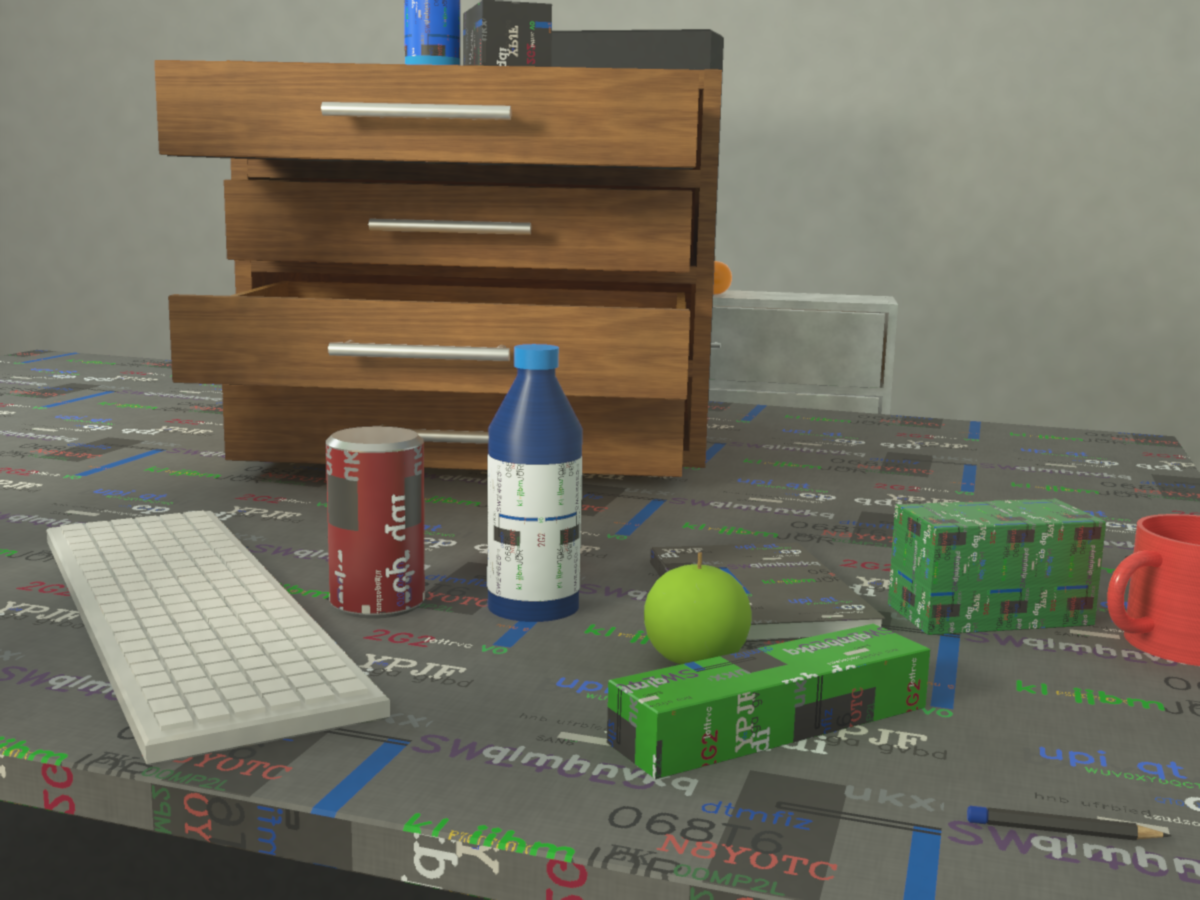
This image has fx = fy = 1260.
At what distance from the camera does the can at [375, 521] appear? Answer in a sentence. Looking through the camera, the can at [375, 521] is about 84.5 cm away.
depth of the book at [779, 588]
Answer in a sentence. The depth of the book at [779, 588] is 90.6 cm.
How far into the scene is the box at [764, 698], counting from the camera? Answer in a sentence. From where the picture was taken, the box at [764, 698] is about 67.1 cm away.
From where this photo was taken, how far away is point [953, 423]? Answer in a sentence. The estimated depth of point [953, 423] from the camera is 160.7 cm.
